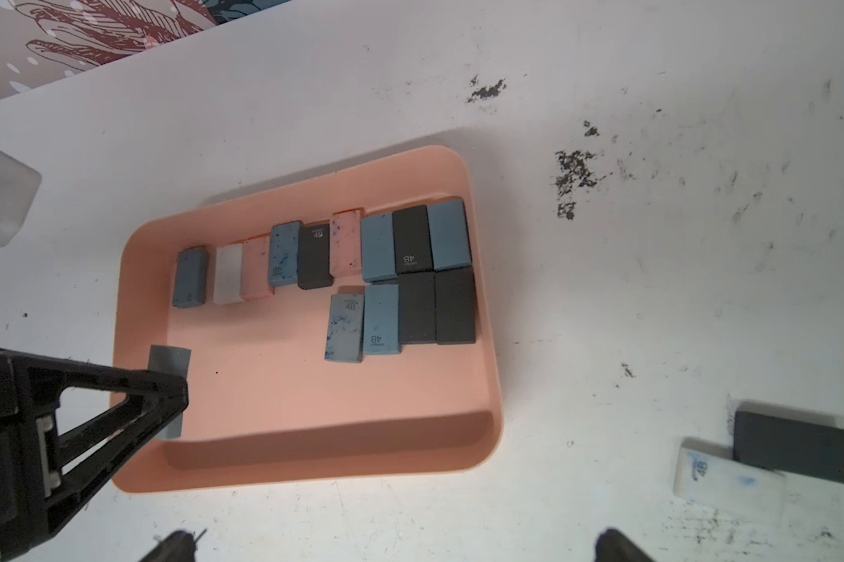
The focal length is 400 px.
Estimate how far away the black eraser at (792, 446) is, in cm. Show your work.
Physical size ≈ 2.5 cm
Edges: (788, 471), (798, 420)
Size in pixels = √((798 − 788)² + (471 − 420)²) = 52 px
Depth = focal length × physical size / size in pixels = 400 × 2.5 / 52 = 19.2 cm
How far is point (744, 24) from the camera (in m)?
0.261
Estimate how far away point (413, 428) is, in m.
0.265
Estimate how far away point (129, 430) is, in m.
0.185
